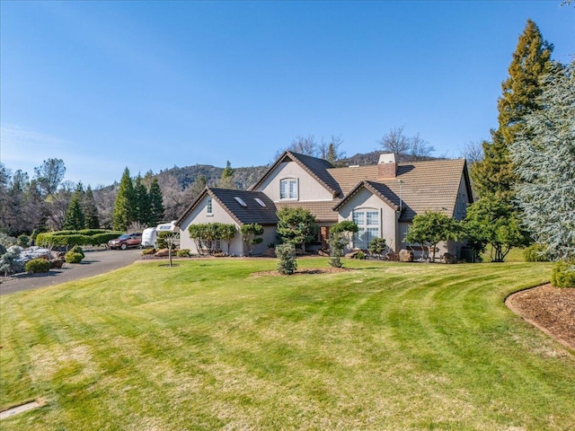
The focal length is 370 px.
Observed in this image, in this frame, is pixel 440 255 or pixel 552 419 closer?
pixel 552 419

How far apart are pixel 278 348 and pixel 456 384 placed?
3.50m

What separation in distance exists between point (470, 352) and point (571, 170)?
654 centimetres

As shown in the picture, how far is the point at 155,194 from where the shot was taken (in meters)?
67.8

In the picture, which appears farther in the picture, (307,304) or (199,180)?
(199,180)

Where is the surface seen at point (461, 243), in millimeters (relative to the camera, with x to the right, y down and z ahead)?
(11957, 1946, 25375)

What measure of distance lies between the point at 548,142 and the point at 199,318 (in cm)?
1117

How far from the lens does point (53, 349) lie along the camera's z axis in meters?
9.35

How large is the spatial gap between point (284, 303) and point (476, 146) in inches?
2171

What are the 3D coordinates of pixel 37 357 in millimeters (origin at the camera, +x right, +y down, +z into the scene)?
(-6098, 3471, 8992)

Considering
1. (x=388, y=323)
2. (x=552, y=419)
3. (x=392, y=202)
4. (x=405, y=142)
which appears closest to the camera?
(x=552, y=419)

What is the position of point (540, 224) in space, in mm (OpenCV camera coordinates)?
(8494, 287, 12391)

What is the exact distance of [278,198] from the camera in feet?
105

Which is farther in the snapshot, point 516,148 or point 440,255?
point 440,255

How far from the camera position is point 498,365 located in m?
6.37

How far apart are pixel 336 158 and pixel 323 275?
50.1 metres

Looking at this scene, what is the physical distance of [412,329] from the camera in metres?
8.38

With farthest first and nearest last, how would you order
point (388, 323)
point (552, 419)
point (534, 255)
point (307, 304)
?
point (534, 255) > point (307, 304) > point (388, 323) > point (552, 419)

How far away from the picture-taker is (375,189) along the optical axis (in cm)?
2488

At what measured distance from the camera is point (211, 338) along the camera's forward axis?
346 inches

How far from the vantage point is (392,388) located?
5910 millimetres

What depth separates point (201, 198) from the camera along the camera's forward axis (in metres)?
28.7

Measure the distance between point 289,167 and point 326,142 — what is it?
113 ft
